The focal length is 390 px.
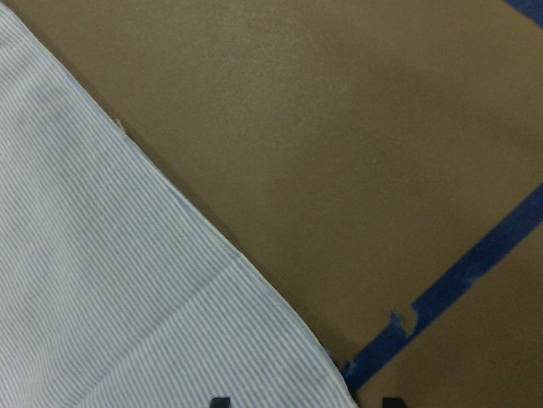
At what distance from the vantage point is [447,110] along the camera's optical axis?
0.530 feet

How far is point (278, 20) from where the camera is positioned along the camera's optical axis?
0.614 feet

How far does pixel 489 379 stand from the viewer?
145 mm

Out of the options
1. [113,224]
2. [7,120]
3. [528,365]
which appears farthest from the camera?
[7,120]

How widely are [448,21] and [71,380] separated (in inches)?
9.20

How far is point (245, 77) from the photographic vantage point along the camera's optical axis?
188 mm

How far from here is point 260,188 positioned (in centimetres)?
18.0

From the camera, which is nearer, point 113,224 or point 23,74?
point 113,224

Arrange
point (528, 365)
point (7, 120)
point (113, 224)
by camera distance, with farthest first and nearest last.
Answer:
1. point (7, 120)
2. point (113, 224)
3. point (528, 365)

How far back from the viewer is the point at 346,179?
0.556ft

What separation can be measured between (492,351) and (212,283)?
0.116 metres

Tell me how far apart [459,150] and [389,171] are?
0.028 metres

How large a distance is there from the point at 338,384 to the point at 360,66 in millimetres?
134

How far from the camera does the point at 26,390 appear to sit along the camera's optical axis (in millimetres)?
189

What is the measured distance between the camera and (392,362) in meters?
0.155

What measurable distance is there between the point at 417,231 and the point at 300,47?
0.098 m

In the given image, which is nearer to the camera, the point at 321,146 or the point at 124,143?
the point at 321,146

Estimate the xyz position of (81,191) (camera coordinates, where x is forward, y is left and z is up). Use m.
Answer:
(0.202, 0.098, 0.006)

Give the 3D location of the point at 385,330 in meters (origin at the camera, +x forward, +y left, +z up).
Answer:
(0.157, -0.045, -0.051)

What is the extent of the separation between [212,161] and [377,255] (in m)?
0.087

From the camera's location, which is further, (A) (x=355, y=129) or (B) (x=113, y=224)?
(B) (x=113, y=224)

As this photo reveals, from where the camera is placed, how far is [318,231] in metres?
0.170

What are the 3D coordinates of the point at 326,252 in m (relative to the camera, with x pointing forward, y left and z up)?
(0.168, -0.023, -0.021)
